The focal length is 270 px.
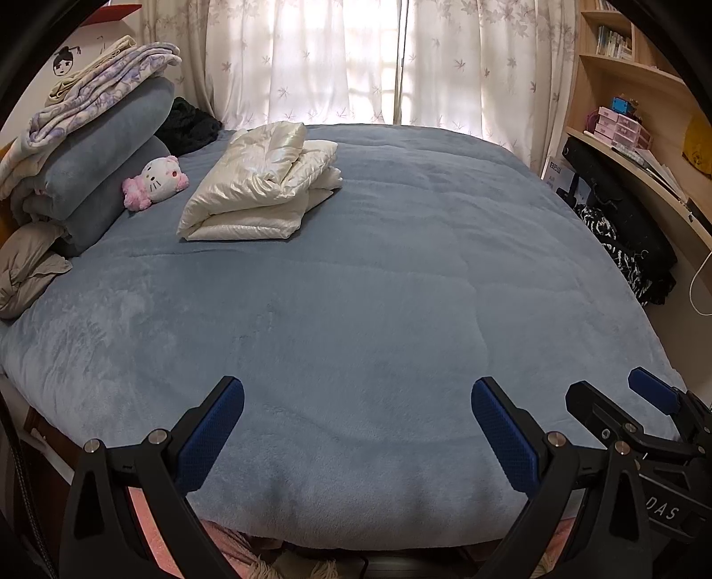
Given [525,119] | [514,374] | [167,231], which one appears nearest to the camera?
[514,374]

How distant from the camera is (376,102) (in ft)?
3.48

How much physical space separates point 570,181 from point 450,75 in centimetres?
74.2

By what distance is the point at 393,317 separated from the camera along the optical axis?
1.208 ft

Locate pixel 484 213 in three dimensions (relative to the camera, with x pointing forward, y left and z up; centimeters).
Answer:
(55.9, -29.1, 20.1)

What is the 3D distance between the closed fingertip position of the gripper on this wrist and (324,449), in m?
0.17

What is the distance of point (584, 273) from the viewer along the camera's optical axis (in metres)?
0.43

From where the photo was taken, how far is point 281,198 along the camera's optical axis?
0.43 meters

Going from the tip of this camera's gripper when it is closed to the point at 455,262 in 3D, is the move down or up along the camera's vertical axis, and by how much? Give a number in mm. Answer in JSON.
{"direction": "up", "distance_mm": 101}

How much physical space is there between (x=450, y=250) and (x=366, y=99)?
104.8 centimetres

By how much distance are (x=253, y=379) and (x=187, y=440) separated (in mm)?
250

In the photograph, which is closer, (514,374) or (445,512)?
(445,512)

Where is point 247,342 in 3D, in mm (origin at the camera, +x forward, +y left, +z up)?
(334, 142, -53)

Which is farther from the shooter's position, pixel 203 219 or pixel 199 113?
pixel 199 113

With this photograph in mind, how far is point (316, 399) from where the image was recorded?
0.29m

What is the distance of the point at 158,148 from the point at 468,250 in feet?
3.51

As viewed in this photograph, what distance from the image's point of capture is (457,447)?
24.6 centimetres

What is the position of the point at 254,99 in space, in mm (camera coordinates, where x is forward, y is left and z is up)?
(1016, 509, 1001)

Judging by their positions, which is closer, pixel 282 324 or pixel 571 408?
pixel 571 408

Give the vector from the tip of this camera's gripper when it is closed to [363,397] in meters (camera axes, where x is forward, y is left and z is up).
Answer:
(0.158, -0.007, -0.070)

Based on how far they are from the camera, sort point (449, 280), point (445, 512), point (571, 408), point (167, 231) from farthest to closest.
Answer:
point (167, 231) > point (449, 280) > point (445, 512) > point (571, 408)

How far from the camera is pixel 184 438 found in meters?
0.06

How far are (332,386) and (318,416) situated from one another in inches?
1.51

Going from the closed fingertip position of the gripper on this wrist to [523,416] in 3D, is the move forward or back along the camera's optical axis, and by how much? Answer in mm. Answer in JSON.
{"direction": "back", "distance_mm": 51}

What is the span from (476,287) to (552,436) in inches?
14.75

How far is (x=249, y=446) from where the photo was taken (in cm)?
24.1

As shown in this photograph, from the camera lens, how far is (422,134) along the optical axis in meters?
0.97
